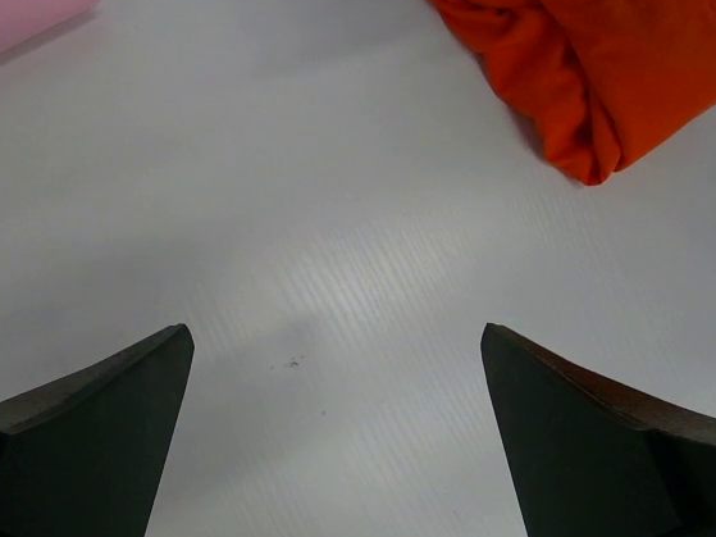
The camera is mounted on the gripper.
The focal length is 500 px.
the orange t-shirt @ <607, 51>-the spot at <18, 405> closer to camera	The spot at <18, 405>.
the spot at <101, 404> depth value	9.4 centimetres.
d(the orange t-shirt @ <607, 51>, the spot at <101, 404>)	32.0 centimetres.
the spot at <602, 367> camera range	33.4 centimetres.
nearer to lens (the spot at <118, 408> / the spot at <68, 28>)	The spot at <118, 408>.
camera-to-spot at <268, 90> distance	29.5 centimetres.
